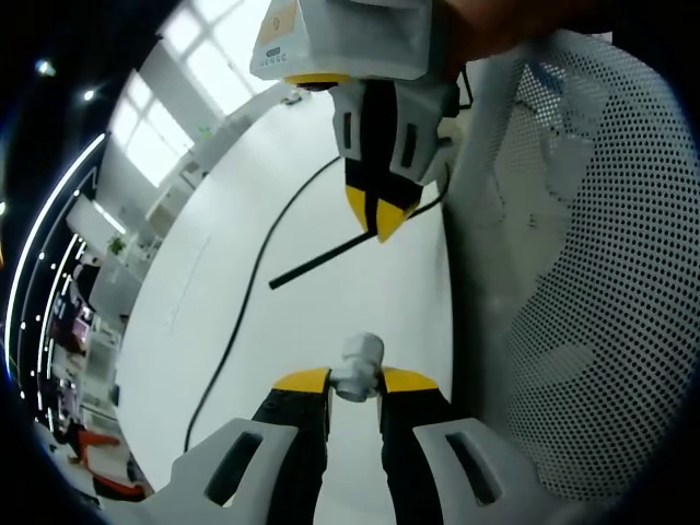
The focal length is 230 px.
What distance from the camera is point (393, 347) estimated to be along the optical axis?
215mm

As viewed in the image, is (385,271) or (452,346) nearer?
(452,346)

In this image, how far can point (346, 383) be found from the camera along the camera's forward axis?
0.094 m

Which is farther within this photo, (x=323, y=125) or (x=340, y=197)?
(x=323, y=125)

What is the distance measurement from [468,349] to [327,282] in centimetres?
18.4

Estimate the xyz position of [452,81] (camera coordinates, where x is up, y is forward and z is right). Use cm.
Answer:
(8.8, 7.7, 4.7)

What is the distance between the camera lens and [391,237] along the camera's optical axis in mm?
289

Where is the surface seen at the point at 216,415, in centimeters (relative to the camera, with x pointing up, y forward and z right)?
(-22.3, 24.7, -20.5)

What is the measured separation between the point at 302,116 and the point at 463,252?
37.80 inches

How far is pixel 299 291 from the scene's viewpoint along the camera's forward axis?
0.305 metres

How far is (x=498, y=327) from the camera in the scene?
0.595ft

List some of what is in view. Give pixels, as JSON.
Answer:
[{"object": "small white plastic cable gland", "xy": [360, 364]}]

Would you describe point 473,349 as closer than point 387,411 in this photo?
No

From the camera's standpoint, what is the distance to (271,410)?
0.064 meters

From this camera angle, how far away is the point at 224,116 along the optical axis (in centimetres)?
218.5

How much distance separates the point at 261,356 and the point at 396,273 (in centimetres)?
20.3

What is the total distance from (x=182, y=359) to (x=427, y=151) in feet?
1.684

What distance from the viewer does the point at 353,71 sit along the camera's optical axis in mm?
65
